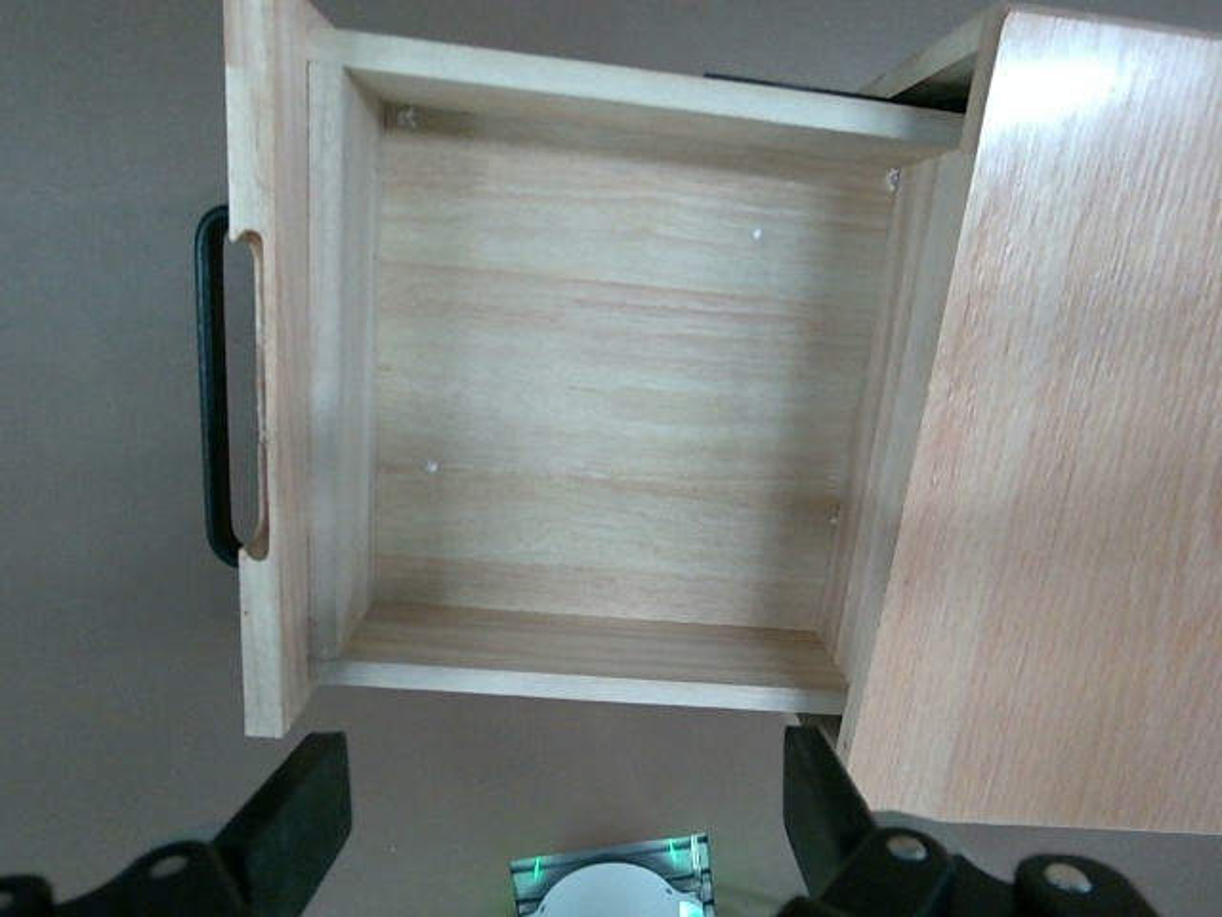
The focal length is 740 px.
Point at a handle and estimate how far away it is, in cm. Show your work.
Pixel: (210, 234)
Edges: (210, 211), (224, 560)
Size in pixels = √((224 − 210)² + (560 − 211)²) = 349 px
Actual size ≈ 15.8 cm
Depth = focal length × actual size ÷ size in pixels = 740 × 15.8 ÷ 349 = 33.5 cm
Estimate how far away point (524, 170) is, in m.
0.36
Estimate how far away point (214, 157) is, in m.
0.55
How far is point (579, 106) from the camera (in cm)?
31.3
